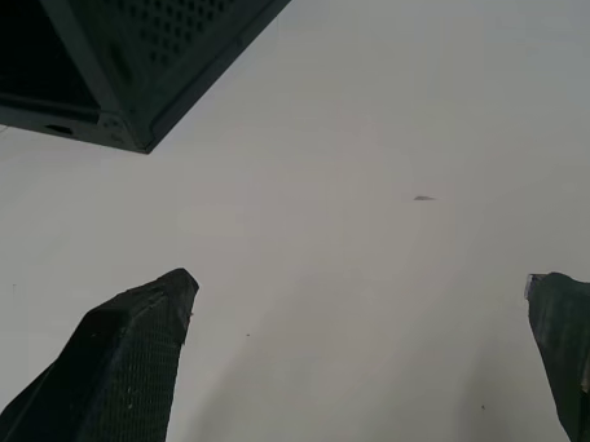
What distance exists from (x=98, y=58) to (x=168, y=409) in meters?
0.165

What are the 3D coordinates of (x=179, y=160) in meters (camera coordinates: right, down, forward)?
(-0.053, -0.027, 0.239)

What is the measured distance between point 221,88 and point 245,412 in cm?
18.3

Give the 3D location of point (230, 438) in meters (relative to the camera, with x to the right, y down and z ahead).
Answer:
(-0.018, 0.060, 0.138)

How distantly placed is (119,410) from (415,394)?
0.301 feet

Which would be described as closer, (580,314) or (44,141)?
(580,314)

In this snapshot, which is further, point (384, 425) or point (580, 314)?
point (384, 425)

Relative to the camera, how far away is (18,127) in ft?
0.933

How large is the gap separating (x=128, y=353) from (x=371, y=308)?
100 millimetres

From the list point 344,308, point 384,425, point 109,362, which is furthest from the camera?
point 344,308

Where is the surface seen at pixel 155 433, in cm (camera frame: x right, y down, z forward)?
(-2.2, 3.5, 8.2)

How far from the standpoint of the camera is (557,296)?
8.6 cm

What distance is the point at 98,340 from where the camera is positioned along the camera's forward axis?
71 mm

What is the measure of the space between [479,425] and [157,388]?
0.084 metres

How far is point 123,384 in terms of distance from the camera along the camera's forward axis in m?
0.069

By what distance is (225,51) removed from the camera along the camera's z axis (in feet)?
0.923

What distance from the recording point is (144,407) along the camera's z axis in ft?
0.251

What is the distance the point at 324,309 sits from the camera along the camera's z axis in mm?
163

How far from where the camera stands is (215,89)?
27.4 cm

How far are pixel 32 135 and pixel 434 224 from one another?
21.8 centimetres

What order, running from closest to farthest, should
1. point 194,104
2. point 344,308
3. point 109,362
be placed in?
1. point 109,362
2. point 344,308
3. point 194,104

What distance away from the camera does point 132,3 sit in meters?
0.219

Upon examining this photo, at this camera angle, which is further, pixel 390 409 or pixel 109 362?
pixel 390 409
